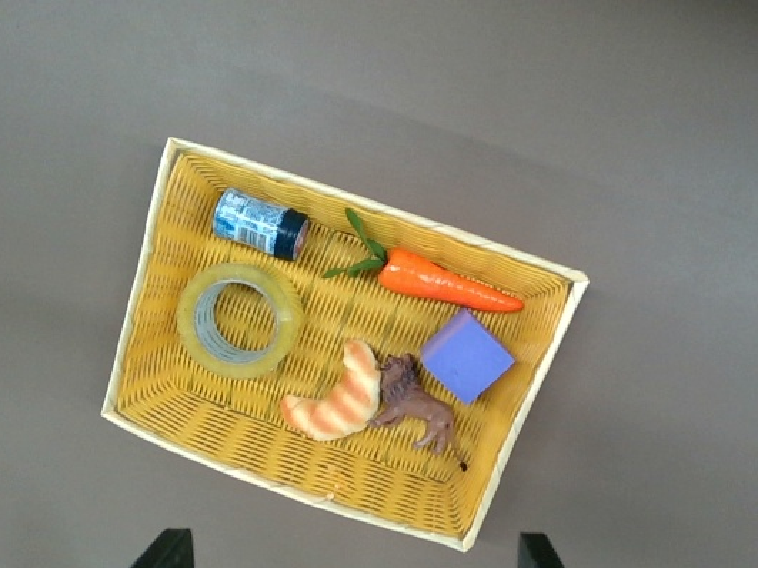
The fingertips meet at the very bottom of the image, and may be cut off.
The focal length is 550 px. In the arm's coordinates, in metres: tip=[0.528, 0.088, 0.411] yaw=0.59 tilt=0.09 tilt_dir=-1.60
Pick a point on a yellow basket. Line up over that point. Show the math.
Yellow basket: pixel (137, 316)
Spot straight below the gripper: (404, 326)
Offset right in the image ≈ -0.251 m
Offset up in the image ≈ 0.020 m
Image right, in the arm's axes = (cos(yaw), sin(yaw)) = (cos(0.59), sin(0.59)) = (0.831, 0.556)
Image up, in the arm's axes = (-sin(yaw), cos(yaw)) = (-0.556, 0.831)
Move = offset right × image right + offset up × image up = -0.251 × (0.831, 0.556) + 0.020 × (-0.556, 0.831) = (-0.220, -0.123) m
New position = tip + move = (0.528, 0.088) + (-0.220, -0.123) = (0.308, -0.035) m
Length of the move = √((-0.220)² + (-0.123)²) = 0.252 m
Lined up before moving (within 0.02 m)? 0.252 ≥ 0.02, so no
